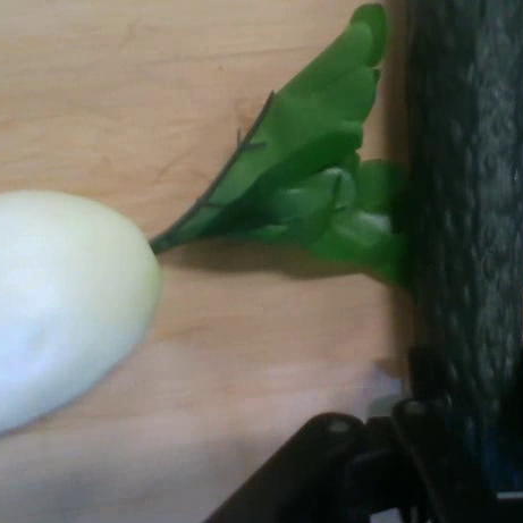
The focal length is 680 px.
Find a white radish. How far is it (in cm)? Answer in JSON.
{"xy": [55, 298], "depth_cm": 16.2}
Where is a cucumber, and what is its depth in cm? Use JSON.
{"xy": [467, 227], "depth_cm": 17.8}
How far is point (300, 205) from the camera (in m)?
0.200
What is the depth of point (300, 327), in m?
0.213
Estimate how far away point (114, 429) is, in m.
0.203
